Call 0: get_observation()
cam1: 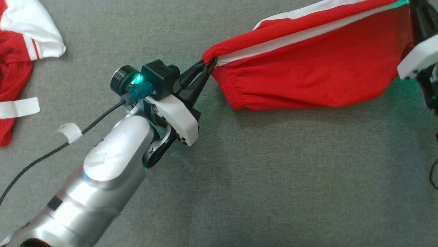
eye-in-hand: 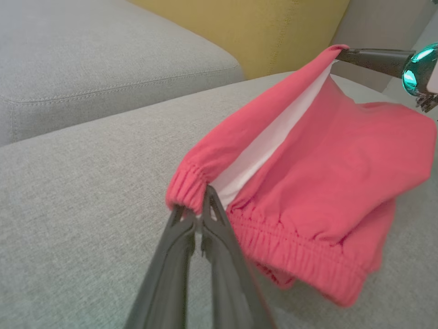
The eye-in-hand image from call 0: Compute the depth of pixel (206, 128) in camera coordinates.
Looking through the camera, pixel (206, 128) is about 10.3 inches away.

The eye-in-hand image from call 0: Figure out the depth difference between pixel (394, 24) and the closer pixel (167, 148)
Along the optical axis, pixel (394, 24) is offset behind pixel (167, 148) by 17.5 inches.

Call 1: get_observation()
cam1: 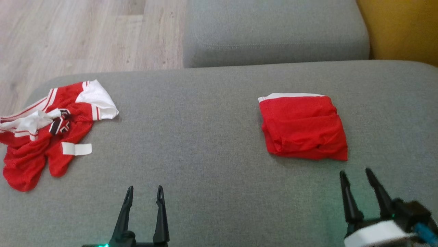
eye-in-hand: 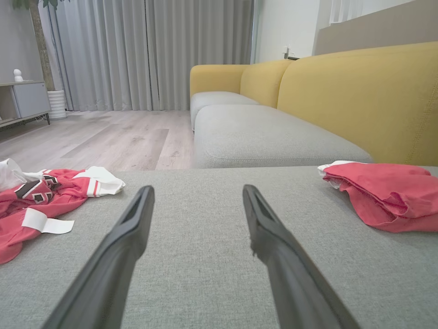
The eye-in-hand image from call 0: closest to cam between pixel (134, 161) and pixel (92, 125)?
Between pixel (134, 161) and pixel (92, 125), the lens is nearest to pixel (134, 161).

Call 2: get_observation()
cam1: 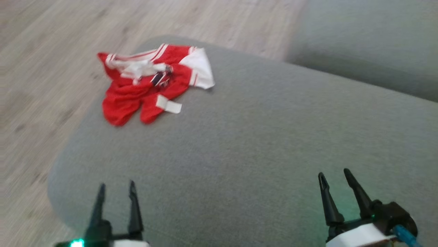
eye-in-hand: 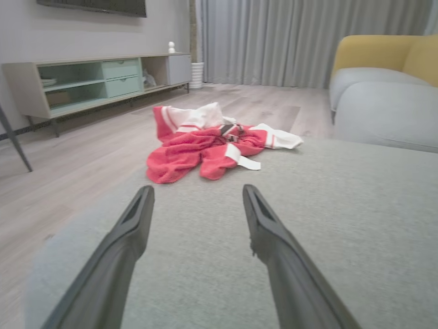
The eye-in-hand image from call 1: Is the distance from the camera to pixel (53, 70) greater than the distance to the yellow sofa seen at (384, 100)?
Yep.

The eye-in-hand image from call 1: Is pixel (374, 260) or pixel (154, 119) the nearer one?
Pixel (374, 260) and pixel (154, 119) differ in depth, and the closer of them is pixel (374, 260).

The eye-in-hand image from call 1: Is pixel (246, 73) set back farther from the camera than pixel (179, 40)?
Nope.

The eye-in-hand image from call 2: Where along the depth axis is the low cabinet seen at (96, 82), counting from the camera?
The z-distance from the camera to the low cabinet seen at (96, 82) is 69.1 inches.

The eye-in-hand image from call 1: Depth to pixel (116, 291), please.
Along the camera's viewing axis, pixel (116, 291) is 2.3 inches out.

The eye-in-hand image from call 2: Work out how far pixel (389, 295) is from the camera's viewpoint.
Pixel (389, 295) is at a depth of 6.9 inches.

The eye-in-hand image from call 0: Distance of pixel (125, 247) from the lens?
The distance from the camera to pixel (125, 247) comes out to 5.4 inches.

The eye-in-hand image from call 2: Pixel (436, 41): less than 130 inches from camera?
Yep.

